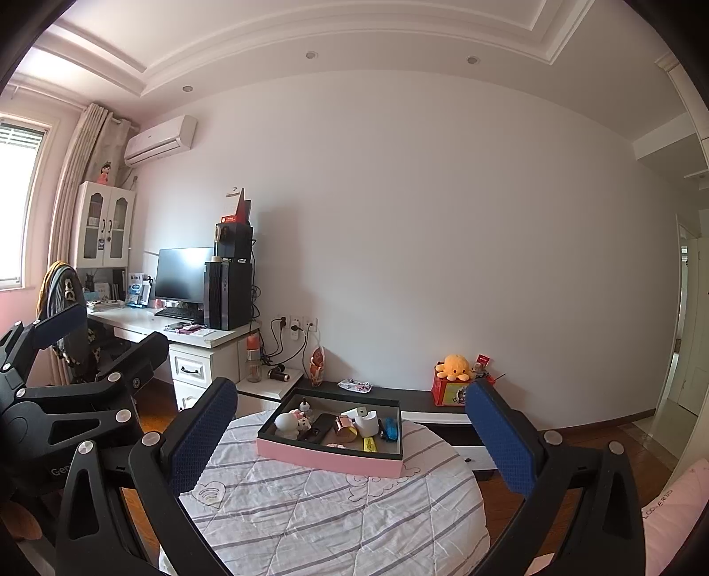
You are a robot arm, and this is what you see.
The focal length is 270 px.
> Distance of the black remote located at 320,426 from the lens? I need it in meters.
It's roughly 0.588 meters from the lens.
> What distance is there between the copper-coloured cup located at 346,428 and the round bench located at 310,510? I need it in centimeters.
~22.3 centimeters
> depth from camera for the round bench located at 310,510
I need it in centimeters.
34.1 centimeters, roughly.
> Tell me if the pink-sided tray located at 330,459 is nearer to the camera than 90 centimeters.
yes
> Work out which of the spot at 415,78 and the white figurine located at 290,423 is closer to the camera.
The white figurine located at 290,423 is closest.
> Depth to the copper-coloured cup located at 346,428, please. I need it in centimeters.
Its depth is about 54.9 centimeters.
